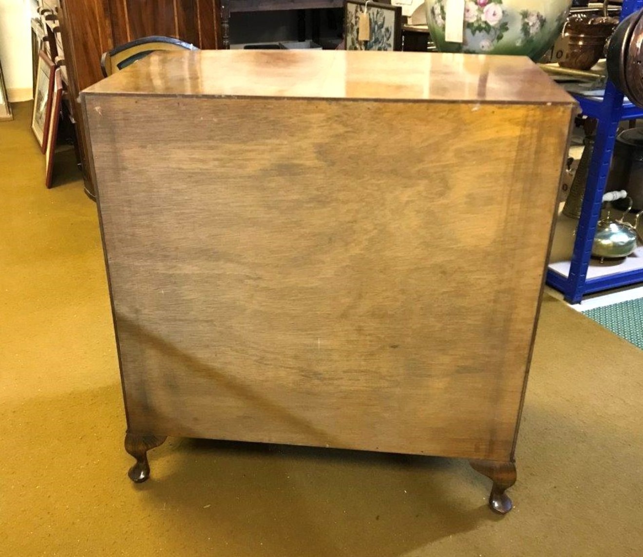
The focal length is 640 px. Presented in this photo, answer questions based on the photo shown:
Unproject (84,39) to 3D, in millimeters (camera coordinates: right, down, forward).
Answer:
(-844, -850, 2271)

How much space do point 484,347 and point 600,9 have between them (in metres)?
2.03

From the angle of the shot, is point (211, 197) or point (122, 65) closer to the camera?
point (211, 197)

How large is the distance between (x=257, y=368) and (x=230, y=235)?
0.85ft

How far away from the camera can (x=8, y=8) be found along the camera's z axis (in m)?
3.62

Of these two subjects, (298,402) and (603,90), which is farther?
(603,90)

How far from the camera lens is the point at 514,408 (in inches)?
43.8

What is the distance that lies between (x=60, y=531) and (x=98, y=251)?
1.21 meters

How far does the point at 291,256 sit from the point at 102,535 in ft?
2.03

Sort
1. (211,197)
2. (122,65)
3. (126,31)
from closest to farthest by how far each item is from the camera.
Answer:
(211,197) → (122,65) → (126,31)

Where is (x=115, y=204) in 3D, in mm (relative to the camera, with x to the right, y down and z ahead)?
(-319, -114, 990)

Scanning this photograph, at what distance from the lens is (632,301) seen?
191 cm

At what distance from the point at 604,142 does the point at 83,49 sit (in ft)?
5.79

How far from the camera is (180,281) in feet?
3.42

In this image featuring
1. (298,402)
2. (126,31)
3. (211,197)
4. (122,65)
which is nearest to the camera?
(211,197)

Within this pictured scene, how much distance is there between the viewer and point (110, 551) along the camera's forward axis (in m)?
1.11

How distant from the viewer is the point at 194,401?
1169 mm

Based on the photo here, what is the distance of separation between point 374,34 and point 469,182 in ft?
4.44

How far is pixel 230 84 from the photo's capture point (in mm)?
970

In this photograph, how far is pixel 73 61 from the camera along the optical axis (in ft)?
7.60

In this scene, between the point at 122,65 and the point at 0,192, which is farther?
the point at 0,192

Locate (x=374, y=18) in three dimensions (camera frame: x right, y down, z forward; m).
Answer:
(0.17, -0.85, 2.08)

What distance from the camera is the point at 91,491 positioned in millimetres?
1238
